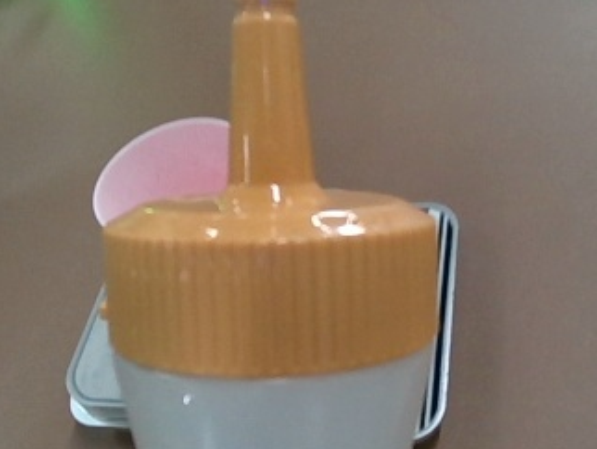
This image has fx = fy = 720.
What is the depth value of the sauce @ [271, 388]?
About 4.0 in from the camera.

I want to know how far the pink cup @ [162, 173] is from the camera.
Depth: 13.7 in.

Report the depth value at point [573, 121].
It's 18.0 in away.

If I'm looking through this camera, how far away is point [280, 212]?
About 4.2 in from the camera.

